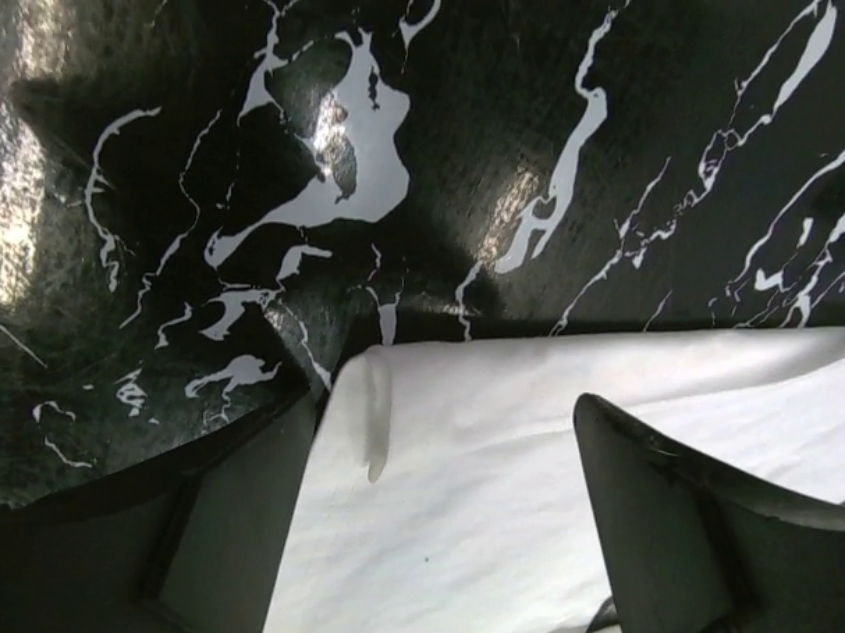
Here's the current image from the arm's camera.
The lateral shift required before the jaws line up with the white cloth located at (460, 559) is 7 millimeters right.
Seen from the camera, the white cloth lies at a depth of 225 millimeters.
